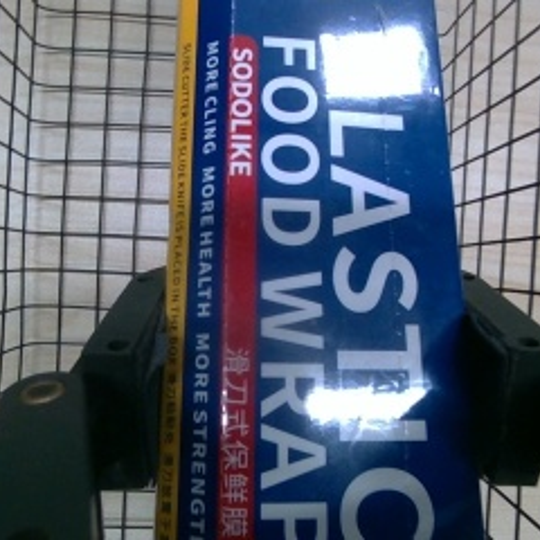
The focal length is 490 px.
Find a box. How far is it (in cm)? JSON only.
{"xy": [316, 408], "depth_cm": 7.4}
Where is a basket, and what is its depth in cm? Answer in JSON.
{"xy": [16, 192], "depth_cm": 16.1}
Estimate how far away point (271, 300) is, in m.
0.077
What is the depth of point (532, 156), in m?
0.183
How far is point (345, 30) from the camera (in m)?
0.087
